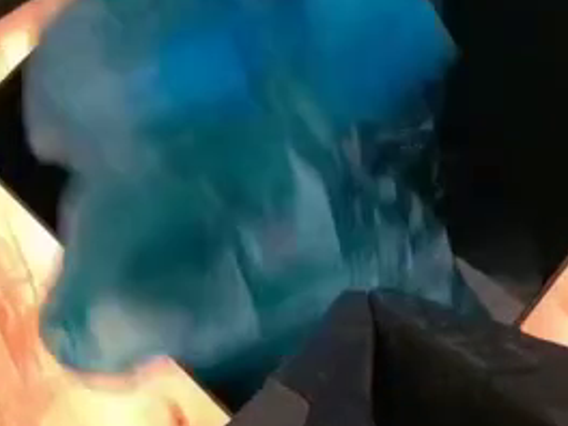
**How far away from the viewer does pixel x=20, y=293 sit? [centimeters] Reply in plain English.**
In this image, the depth of pixel x=20, y=293 is roughly 49.1cm.

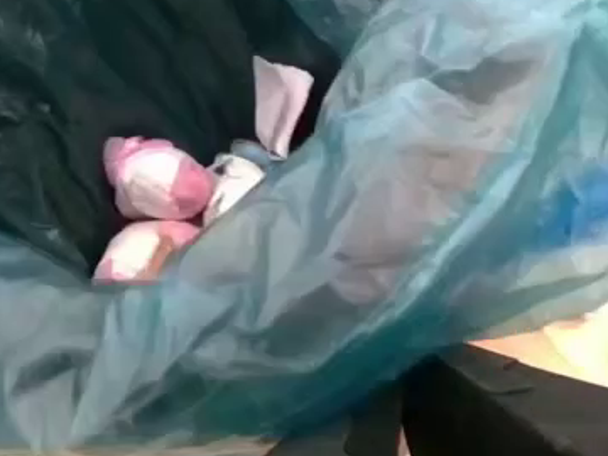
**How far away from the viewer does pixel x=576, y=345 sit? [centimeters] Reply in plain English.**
In this image, the depth of pixel x=576, y=345 is roughly 28.0cm.

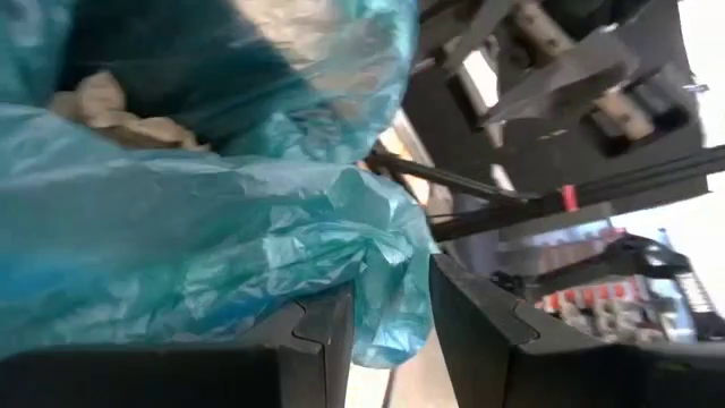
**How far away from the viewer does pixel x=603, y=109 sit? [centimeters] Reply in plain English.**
In this image, the depth of pixel x=603, y=109 is roughly 19.9cm.

